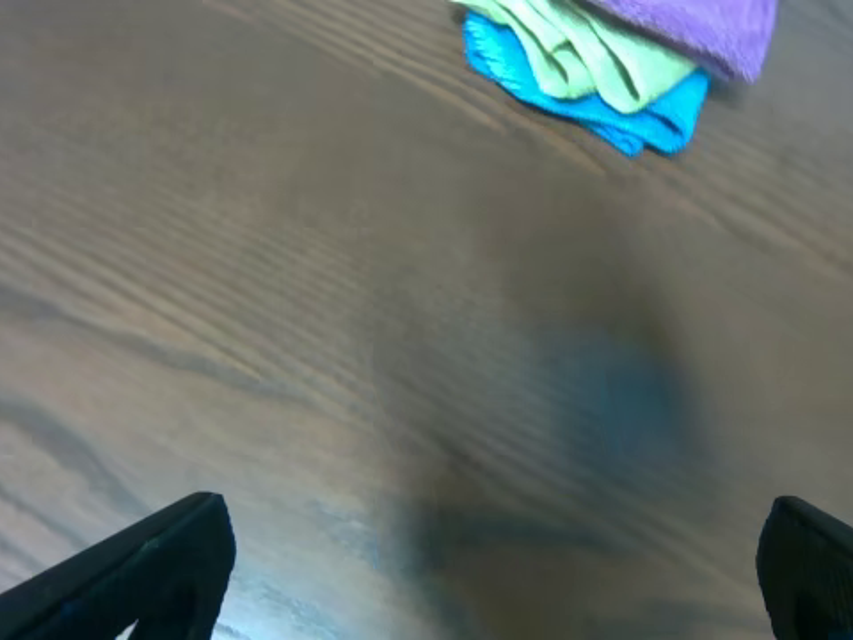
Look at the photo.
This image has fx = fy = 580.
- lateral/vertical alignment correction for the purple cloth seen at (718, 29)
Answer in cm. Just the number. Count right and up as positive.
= [+12.0, +7.8]
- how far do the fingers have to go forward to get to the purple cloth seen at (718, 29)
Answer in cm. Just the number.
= 26.7
